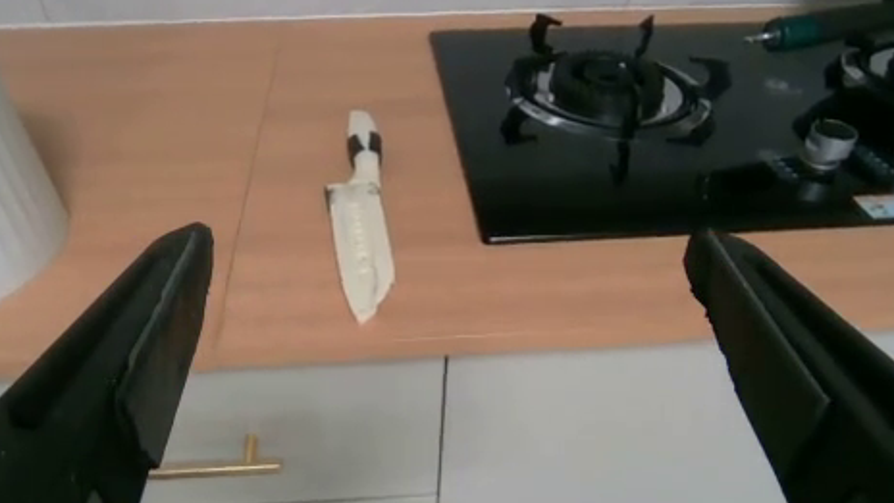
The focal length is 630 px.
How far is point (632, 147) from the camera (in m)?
0.577
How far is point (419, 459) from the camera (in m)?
0.534
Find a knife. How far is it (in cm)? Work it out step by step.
Location: (353, 199)
Edge pixels: (332, 219), (384, 214)
Span in the image = sqrt((384 - 332)**2 + (219 - 214)**2) = 52 px
Physical span ~ 4.0 cm
Distance = focal length * physical span / span in the image = 630 * 4.0 / 52 = 48.5 cm
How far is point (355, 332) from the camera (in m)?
0.415
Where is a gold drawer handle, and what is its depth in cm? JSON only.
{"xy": [249, 467], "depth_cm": 48.9}
